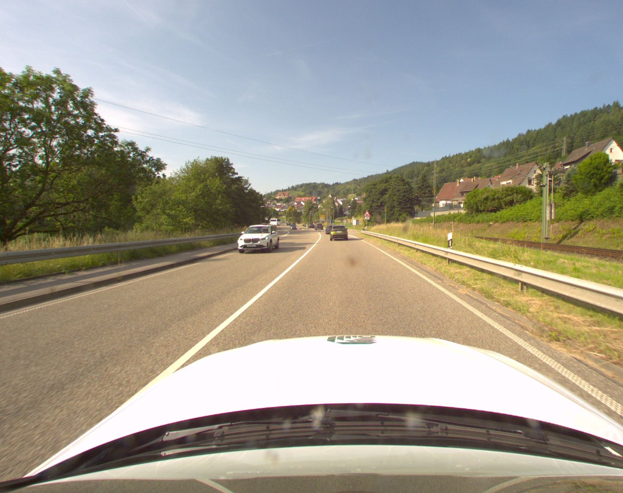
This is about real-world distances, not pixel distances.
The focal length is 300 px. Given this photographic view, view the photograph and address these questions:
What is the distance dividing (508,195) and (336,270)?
47644mm

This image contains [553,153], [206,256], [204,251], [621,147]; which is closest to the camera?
[206,256]

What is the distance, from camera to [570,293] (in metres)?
3.84

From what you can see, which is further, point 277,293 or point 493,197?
point 493,197

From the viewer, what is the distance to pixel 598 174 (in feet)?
91.3

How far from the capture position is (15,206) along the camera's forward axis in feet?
73.6

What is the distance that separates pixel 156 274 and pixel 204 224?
2052 centimetres

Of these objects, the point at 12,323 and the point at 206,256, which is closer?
the point at 12,323

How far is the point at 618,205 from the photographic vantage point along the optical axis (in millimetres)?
23750

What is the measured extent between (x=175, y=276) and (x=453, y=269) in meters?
8.45

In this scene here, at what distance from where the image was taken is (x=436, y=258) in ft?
33.2

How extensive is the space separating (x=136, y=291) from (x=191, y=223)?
25.3 m

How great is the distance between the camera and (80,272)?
33.2 ft

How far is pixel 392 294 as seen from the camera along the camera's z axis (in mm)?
6281

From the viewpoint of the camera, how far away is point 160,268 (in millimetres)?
11681

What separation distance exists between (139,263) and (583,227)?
3535 centimetres

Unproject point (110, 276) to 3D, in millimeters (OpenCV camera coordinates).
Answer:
(-5802, 820, 9552)

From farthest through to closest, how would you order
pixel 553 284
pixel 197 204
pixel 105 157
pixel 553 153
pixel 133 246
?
pixel 553 153, pixel 197 204, pixel 105 157, pixel 133 246, pixel 553 284

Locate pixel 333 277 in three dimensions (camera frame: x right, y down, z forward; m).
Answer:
(0.68, 0.88, 8.58)

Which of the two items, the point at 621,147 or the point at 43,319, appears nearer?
the point at 43,319

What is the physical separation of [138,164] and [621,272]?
83.0 feet

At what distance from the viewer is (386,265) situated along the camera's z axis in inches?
424

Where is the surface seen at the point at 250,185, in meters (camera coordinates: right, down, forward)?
(-13.04, -13.31, 66.32)
